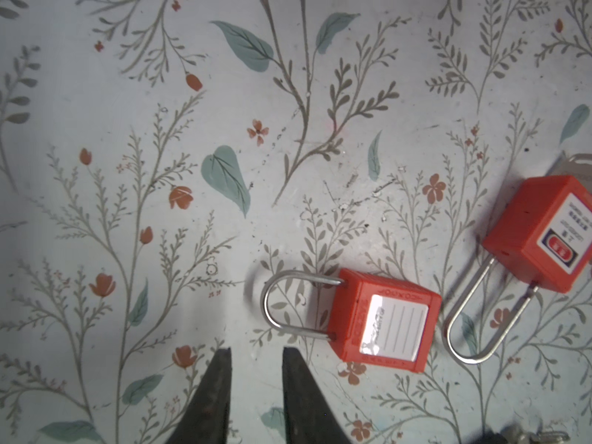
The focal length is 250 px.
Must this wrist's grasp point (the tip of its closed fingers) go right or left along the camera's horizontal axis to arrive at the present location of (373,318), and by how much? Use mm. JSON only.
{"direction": "right", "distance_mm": 52}

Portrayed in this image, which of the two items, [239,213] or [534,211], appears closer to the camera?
[239,213]

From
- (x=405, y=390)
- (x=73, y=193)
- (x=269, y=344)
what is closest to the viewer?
(x=73, y=193)

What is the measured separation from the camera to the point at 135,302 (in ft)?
0.378

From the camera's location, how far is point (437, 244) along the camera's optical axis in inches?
6.16

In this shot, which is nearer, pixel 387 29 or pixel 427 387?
pixel 387 29

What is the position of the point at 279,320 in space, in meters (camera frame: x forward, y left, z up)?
(0.135, 0.010, -0.050)

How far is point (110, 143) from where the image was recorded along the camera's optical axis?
106 millimetres

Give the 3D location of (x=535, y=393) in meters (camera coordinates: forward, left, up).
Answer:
(0.183, -0.147, -0.100)

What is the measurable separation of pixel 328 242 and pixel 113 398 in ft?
0.444

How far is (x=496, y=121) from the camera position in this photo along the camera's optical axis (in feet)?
0.523

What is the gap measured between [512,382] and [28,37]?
316 mm

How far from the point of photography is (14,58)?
9.3cm

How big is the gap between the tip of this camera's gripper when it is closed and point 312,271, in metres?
0.057

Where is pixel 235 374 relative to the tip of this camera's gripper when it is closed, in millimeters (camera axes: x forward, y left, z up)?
(39, 17, -27)

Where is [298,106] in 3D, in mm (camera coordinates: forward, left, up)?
(129, 0, 56)

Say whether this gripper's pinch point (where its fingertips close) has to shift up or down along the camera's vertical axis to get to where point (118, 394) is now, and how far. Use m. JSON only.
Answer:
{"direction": "down", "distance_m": 0.034}

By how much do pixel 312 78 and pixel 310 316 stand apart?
0.118 metres

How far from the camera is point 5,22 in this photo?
0.298ft

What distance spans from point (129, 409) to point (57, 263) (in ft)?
0.260

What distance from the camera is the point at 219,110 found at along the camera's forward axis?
0.119m

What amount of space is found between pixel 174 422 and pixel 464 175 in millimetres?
204

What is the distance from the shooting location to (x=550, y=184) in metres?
0.153

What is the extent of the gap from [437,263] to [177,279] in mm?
145

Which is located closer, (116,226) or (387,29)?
(116,226)

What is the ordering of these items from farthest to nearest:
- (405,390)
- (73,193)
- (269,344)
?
1. (405,390)
2. (269,344)
3. (73,193)

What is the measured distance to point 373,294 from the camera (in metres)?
0.126
